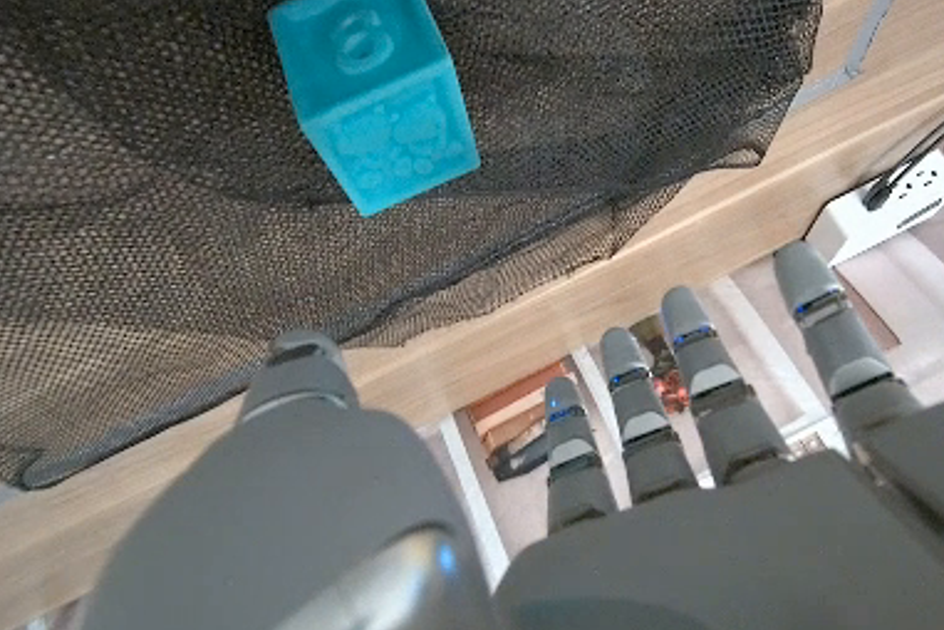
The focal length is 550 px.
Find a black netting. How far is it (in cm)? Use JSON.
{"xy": [68, 221], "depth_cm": 23.6}
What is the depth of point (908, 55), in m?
0.423
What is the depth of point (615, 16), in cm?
27.1
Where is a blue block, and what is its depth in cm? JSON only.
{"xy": [365, 55], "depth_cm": 19.5}
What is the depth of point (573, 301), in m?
0.537
